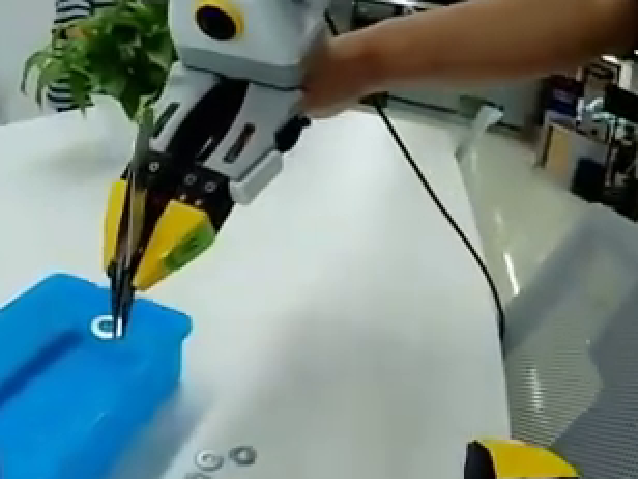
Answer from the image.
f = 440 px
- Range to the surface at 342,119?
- 157.5 centimetres
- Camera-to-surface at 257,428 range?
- 26.4 centimetres
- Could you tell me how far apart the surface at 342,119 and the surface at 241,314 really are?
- 131.1 centimetres
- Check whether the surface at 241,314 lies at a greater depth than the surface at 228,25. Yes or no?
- yes
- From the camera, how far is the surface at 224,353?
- 32.6 centimetres
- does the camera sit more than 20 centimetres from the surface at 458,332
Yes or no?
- yes
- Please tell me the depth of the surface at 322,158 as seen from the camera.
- 96.0 centimetres
